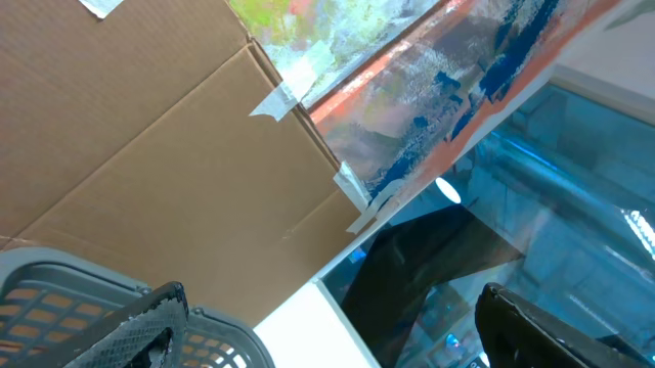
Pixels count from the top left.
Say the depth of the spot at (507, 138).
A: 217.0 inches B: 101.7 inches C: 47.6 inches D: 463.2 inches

B

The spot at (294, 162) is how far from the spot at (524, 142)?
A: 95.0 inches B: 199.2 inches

A

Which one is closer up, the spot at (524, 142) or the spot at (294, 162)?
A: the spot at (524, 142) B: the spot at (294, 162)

B

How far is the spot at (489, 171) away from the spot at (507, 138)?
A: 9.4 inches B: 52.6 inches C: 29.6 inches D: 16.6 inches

D

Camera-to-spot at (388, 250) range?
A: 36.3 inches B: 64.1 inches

A

